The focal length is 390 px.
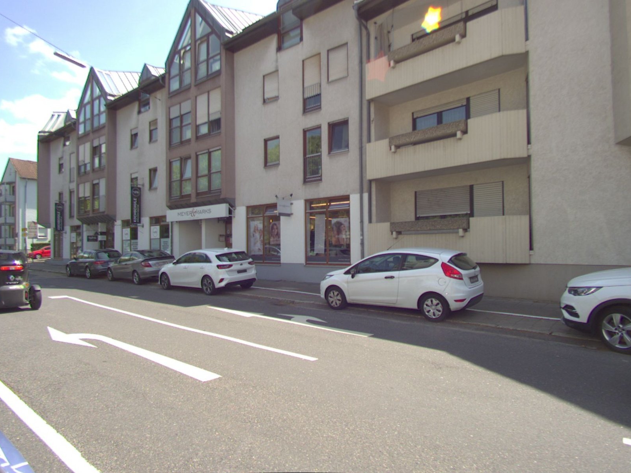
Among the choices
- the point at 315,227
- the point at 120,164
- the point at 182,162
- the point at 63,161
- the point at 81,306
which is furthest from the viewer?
the point at 63,161

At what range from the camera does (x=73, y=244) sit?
30.1 m

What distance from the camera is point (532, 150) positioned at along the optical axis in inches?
417

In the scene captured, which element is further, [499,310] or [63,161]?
[63,161]

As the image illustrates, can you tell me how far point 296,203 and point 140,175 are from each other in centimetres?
1279

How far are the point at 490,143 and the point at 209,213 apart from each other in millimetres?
12611

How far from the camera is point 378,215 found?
46.0 ft

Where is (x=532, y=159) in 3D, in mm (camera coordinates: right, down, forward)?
(5686, -1971, 10557)

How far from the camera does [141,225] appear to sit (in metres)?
23.6

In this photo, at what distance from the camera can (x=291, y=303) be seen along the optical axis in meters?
11.2

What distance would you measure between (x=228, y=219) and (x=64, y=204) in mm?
20899

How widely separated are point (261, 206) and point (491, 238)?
9779 millimetres

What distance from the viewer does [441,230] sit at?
38.6ft

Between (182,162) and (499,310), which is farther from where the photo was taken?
(182,162)

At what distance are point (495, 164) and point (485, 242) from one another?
2.20m

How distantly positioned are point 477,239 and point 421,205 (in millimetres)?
3036

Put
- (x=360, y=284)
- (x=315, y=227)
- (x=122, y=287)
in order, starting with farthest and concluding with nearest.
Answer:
(x=122, y=287) > (x=315, y=227) > (x=360, y=284)

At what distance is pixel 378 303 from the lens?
8.85 m

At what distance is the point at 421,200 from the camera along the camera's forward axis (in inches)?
546

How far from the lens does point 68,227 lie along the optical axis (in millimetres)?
30435

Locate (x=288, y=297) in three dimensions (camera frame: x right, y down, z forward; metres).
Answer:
(-0.88, 1.88, 12.55)

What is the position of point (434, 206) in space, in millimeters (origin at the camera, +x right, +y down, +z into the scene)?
(4035, -995, 13614)

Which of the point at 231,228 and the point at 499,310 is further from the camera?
the point at 231,228
